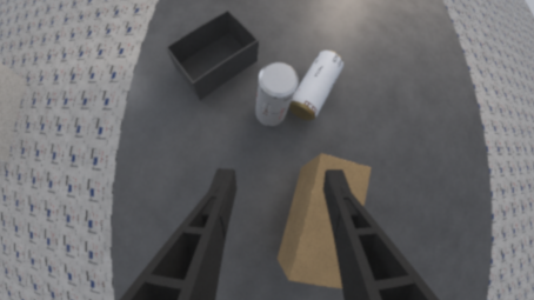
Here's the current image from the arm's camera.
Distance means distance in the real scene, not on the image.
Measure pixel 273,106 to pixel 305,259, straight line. 20.8 centimeters.
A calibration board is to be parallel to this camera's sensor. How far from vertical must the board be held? 77°.
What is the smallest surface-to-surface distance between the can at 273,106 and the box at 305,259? 8.5 centimeters.
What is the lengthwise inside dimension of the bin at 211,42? 13.0 centimeters.
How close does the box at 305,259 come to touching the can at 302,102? 8.1 centimeters.
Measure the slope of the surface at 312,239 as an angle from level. 0°.
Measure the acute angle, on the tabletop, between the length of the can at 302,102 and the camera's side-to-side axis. 60°.
